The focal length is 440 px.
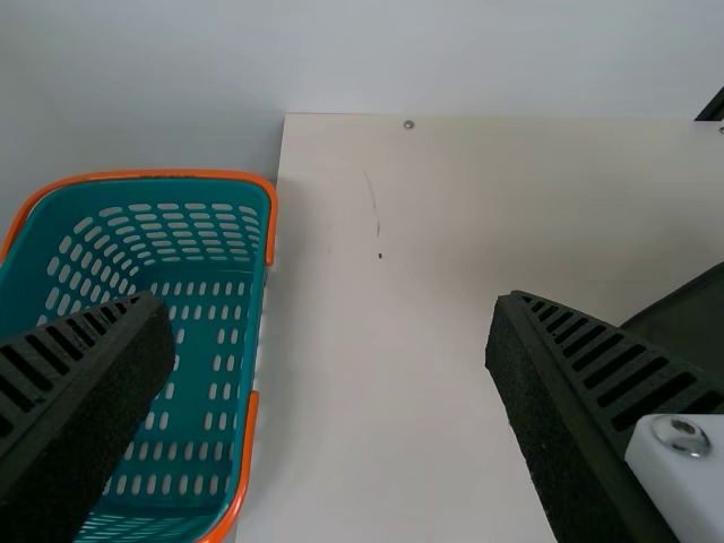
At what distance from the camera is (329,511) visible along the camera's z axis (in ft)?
1.26

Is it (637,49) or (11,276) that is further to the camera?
(637,49)

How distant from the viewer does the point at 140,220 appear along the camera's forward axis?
0.53 m

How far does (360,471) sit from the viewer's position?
40.0 cm

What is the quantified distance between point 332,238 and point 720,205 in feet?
1.58

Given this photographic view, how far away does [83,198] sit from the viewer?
476mm

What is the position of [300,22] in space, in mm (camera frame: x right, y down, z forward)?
(-70, -276, 499)

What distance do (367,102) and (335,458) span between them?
0.44 m

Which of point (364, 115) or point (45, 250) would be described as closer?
point (45, 250)

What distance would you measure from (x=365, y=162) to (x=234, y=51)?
0.682 feet

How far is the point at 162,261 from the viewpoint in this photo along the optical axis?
617mm

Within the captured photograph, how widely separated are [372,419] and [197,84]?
47.1 cm

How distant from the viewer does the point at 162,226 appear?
0.55 meters

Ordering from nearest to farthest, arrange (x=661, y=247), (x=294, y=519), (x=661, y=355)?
1. (x=661, y=355)
2. (x=294, y=519)
3. (x=661, y=247)

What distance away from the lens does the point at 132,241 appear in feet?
1.83

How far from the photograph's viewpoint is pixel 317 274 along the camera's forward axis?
495 millimetres

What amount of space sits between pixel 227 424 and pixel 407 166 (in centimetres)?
38.8

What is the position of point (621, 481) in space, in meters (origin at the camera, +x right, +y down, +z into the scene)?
(0.038, 0.032, 0.064)

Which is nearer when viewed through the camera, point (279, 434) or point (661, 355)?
point (661, 355)

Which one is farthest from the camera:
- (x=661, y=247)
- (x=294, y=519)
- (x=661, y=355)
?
(x=661, y=247)

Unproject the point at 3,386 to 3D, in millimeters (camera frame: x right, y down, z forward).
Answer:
(-62, 21, 76)

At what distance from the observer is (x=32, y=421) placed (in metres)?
0.07

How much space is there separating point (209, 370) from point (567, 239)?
0.48 m
